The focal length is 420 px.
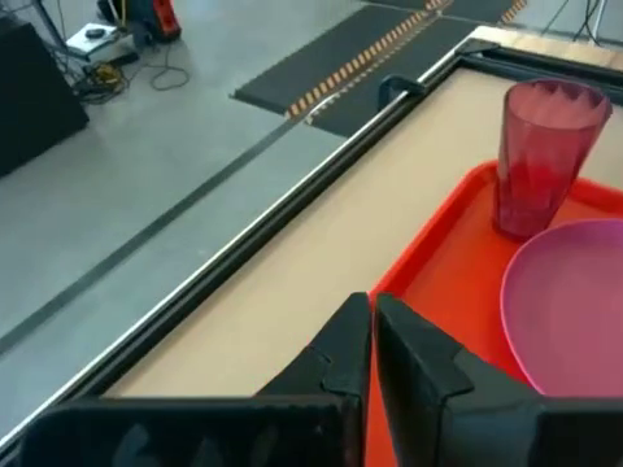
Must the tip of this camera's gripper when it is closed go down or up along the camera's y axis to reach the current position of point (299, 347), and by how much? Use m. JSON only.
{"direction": "down", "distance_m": 0.098}

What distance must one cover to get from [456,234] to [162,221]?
1692mm

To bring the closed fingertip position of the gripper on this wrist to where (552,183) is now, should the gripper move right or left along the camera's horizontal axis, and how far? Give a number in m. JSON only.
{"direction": "right", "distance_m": 0.219}

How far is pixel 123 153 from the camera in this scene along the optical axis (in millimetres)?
2382

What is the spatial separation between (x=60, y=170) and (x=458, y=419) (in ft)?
8.893

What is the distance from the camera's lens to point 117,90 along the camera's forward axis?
293.8cm

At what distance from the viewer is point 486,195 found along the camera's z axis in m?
0.535

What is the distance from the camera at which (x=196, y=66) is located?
9.884 feet

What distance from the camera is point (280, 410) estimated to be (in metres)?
0.035

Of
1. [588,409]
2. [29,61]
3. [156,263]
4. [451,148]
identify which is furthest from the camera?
[29,61]

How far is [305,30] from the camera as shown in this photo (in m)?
3.197

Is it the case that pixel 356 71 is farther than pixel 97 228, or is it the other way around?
pixel 356 71

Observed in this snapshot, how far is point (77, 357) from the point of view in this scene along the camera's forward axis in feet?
4.999

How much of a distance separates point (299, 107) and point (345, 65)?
1.785 ft

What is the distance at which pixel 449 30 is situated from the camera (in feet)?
9.601

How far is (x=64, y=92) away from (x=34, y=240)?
0.990 meters

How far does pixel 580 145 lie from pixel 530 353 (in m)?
0.196

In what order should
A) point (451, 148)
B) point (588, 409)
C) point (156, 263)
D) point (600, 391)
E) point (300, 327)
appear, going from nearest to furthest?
point (588, 409) → point (600, 391) → point (300, 327) → point (451, 148) → point (156, 263)

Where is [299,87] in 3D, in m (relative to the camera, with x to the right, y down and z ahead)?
(-0.074, -0.908, 2.631)

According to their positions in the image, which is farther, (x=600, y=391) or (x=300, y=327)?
(x=300, y=327)

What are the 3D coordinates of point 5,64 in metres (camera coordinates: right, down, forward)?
(-1.558, -0.864, 2.219)

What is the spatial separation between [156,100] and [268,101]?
0.762 metres

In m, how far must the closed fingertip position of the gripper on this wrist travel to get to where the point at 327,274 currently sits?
0.385

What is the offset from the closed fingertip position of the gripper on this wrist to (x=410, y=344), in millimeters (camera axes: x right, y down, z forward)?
(2, 0, -34)

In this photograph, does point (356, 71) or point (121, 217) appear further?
point (356, 71)

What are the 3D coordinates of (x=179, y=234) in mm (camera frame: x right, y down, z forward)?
(-580, 4, 1891)

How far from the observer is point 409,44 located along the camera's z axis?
2.847 metres
